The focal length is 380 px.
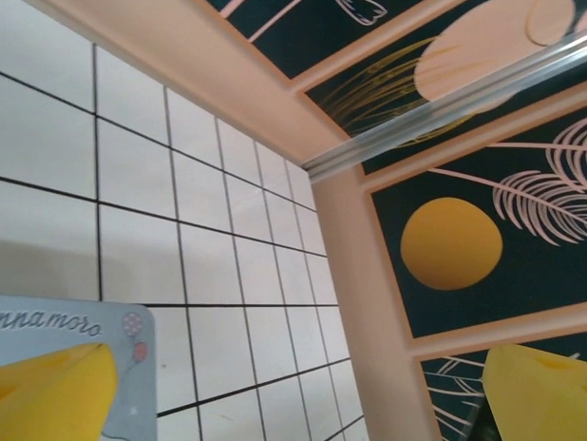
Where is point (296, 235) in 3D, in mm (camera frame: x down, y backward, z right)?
(27, -691, 6)

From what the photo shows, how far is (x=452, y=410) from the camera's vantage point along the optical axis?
2.133 ft

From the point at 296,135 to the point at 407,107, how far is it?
0.748 ft

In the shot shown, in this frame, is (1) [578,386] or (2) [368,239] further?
(2) [368,239]

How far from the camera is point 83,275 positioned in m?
0.322

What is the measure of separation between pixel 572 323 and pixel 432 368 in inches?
9.25

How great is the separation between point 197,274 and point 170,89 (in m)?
0.259

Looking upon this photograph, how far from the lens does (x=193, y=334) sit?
1.322ft

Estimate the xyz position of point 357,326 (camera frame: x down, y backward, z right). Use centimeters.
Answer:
(21.2, -74.7, 12.8)

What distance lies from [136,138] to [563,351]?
69.4cm

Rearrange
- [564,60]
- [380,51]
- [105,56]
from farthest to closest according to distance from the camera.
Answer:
[564,60] > [380,51] > [105,56]

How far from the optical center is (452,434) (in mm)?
643

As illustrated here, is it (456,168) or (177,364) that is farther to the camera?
(456,168)

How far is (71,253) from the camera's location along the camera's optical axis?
12.62 inches

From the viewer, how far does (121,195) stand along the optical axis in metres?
0.385

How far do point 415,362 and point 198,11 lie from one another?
66.9 centimetres

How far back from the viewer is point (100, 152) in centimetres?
38.1

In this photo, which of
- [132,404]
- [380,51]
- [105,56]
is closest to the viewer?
[132,404]

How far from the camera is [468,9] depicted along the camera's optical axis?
54.3cm

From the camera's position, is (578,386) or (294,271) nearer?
(578,386)

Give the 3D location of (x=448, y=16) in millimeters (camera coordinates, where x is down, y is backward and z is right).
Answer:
(-299, -549, 228)

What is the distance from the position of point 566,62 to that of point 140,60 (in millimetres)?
695

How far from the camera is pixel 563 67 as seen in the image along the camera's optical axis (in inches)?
25.71
